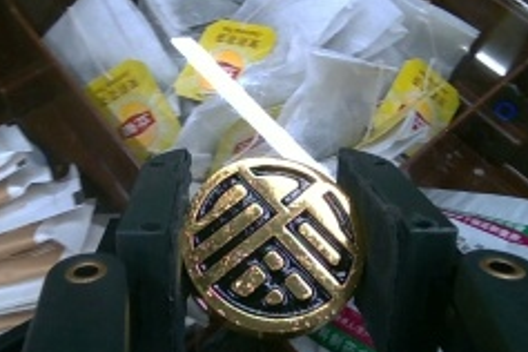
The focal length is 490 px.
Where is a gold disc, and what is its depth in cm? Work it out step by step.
Location: (270, 248)
Edges: (188, 270), (353, 224)
Apparent span = sqrt((353 - 188)^2 + (270 - 224)^2) = 171 px
Real span: about 2.9 cm
Depth = focal length * real span / apparent span = 490 * 2.9 / 171 = 8.3 cm
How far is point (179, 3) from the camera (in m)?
0.170
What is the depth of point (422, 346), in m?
0.072
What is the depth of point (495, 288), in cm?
6.1
